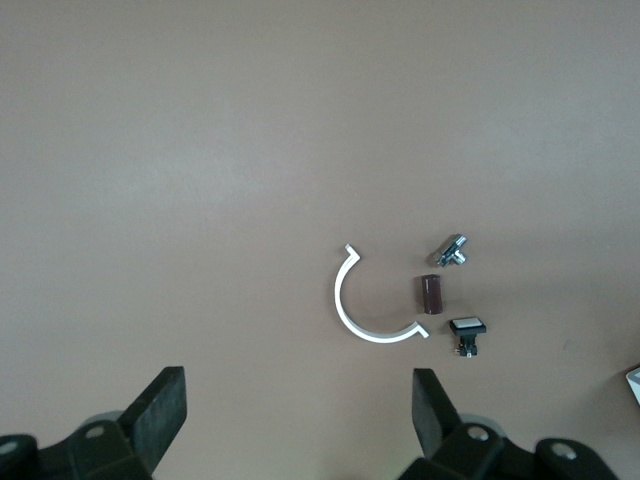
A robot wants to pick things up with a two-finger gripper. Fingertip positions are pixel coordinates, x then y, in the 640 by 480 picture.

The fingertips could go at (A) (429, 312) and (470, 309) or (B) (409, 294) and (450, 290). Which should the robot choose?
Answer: B

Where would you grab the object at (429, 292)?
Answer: [[415, 294], [443, 291]]

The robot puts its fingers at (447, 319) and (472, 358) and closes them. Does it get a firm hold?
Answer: Yes

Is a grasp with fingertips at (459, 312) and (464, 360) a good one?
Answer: Yes

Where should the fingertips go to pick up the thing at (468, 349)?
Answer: [[445, 333], [485, 321]]

